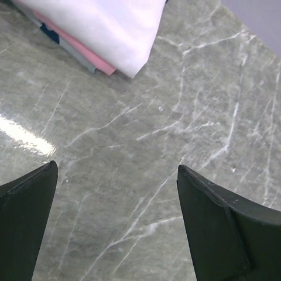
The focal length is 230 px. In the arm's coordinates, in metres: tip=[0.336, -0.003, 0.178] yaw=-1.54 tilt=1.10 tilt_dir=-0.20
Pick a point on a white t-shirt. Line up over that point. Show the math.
White t-shirt: at (109, 30)
Going straight down, the gripper lands at: (68, 174)
Gap right in the picture ≈ 0.021 m
Gap up in the picture ≈ 0.159 m
Picture right, in the arm's axes = (cos(yaw), sin(yaw)) = (cos(-1.54), sin(-1.54)) = (0.031, -1.000)
Picture up, in the arm's axes = (-sin(yaw), cos(yaw)) = (1.000, 0.031)
Move = gap right · picture right + gap up · picture up = 0.021 · (0.031, -1.000) + 0.159 · (1.000, 0.031) = (0.160, -0.016) m
New position = tip + move = (0.336, -0.003) + (0.160, -0.016) = (0.496, -0.019) m
Length of the move = √(0.160² + (-0.016)²) = 0.161 m
Lined up to begin with (within 0.02 m)? 0.161 ≥ 0.02, so no
